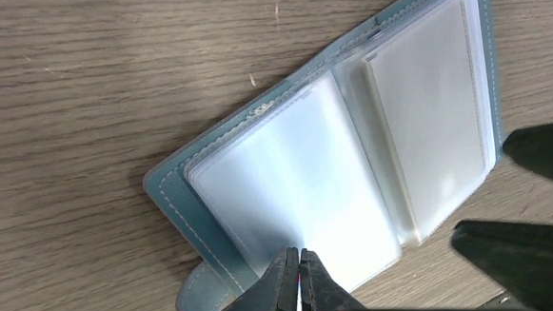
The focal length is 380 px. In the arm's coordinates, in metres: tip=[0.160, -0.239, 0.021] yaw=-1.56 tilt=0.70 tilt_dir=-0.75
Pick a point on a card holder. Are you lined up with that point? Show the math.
Card holder: pixel (356, 155)
Spot straight below the gripper: (285, 247)
Error right in the picture: about 0.026 m
Error up in the picture: about 0.039 m
Picture right, in the arm's axes = (cos(yaw), sin(yaw)) = (cos(-1.56), sin(-1.56)) = (0.011, -1.000)
Picture up, in the arm's axes = (-sin(yaw), cos(yaw)) = (1.000, 0.011)
Move = error right * picture right + error up * picture up = 0.026 * (0.011, -1.000) + 0.039 * (1.000, 0.011) = (0.039, -0.026) m
New position = tip + move = (0.160, -0.239) + (0.039, -0.026) = (0.199, -0.265) m
Length of the move = sqrt(0.039^2 + (-0.026)^2) = 0.047 m
Lined up (within 0.02 m)? 0.047 >= 0.02, so no
